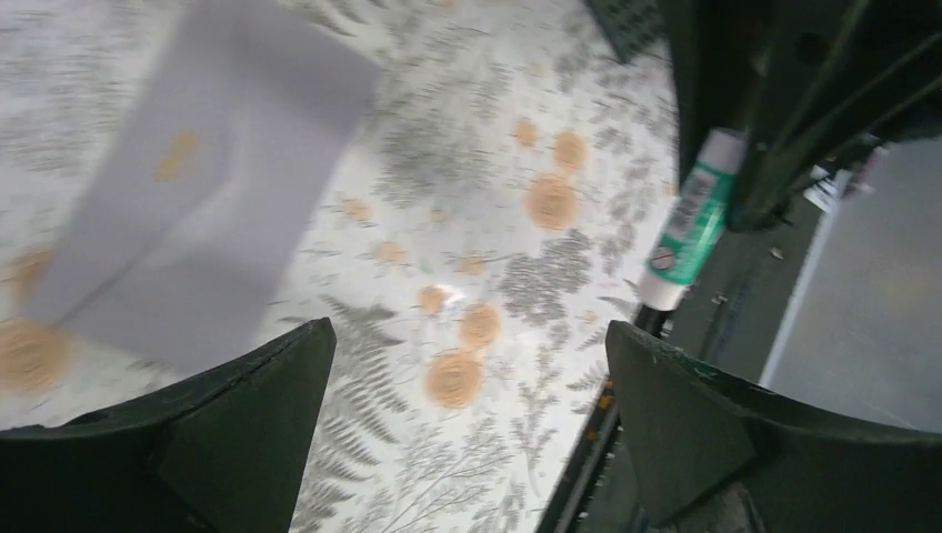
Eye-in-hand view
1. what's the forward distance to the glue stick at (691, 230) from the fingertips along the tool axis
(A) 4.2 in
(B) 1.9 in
B
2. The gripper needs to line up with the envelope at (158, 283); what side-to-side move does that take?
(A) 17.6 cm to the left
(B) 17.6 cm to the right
A
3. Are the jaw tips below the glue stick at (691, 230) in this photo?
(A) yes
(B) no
A
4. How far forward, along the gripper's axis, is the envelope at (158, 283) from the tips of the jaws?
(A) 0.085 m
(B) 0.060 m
A
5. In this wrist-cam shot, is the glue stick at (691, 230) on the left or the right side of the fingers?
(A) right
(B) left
A
